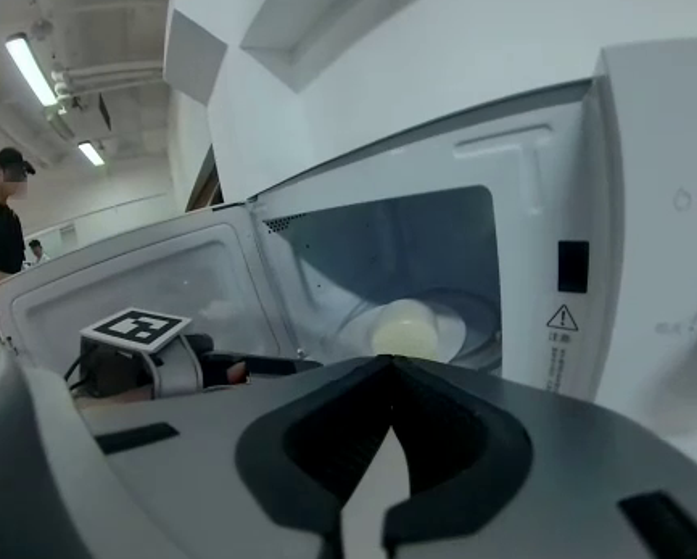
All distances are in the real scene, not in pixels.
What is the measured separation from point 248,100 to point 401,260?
57.4 cm

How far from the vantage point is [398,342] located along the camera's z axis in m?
0.250

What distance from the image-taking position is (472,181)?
85mm

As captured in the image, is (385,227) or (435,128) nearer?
(435,128)

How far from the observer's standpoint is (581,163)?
0.050m

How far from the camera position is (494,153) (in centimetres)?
7.3

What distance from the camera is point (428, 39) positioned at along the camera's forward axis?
0.865ft

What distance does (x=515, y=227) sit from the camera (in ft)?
0.263

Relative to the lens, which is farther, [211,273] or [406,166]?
[211,273]

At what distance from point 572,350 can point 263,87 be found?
795mm

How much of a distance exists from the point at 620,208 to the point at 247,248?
12.82 inches

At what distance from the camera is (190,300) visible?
28.7 cm

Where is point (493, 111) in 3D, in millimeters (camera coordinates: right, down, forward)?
(52, -61, 65)

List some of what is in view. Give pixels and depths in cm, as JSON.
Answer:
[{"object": "white plate", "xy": [449, 331], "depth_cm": 25.1}]

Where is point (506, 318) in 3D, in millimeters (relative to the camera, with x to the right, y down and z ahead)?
(74, 21, 102)

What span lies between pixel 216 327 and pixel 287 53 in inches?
29.40

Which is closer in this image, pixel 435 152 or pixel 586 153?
pixel 586 153

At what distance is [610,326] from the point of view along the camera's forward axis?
0.051 metres
